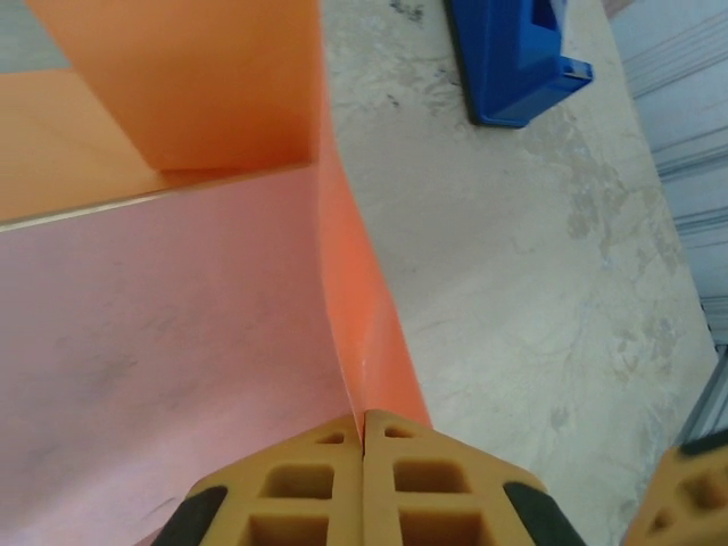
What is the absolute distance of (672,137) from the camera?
1.779 feet

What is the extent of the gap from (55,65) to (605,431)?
432 millimetres

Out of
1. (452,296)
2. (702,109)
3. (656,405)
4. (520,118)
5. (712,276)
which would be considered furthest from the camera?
(712,276)

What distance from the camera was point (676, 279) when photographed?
0.487 meters

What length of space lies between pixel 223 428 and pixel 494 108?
273 mm

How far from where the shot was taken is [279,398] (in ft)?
0.434

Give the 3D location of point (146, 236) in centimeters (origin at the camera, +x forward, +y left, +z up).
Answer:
(11.8, 5.7, 0.9)

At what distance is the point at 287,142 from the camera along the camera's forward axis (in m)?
0.159

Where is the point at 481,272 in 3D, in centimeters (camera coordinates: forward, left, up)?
(30.1, -8.3, -0.2)

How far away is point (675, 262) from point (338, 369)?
504mm

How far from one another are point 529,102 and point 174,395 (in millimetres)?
286

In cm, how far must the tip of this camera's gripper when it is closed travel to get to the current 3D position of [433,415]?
17.8

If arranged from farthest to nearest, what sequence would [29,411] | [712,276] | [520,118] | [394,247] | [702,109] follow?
[712,276], [702,109], [520,118], [394,247], [29,411]

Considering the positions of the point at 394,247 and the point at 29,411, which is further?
the point at 394,247

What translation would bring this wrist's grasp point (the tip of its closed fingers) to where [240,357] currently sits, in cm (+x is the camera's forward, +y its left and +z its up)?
(3.4, 3.5, 0.9)

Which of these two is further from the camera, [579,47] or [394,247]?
[579,47]

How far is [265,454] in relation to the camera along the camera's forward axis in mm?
73

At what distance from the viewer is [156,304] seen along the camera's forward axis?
118 millimetres

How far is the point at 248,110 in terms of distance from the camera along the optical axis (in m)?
0.143

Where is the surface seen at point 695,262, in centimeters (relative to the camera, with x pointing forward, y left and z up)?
(57.3, -43.9, 1.0)

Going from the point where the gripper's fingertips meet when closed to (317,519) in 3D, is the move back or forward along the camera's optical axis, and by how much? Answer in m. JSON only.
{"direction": "back", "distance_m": 0.036}

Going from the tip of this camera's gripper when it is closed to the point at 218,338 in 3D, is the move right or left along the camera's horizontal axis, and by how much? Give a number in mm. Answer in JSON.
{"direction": "left", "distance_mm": 41}

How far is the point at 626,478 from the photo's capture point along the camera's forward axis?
1.211ft

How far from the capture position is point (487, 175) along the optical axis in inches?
12.61

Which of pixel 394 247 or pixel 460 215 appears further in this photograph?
pixel 460 215

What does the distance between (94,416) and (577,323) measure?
35.0cm

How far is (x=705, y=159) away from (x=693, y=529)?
0.568 m
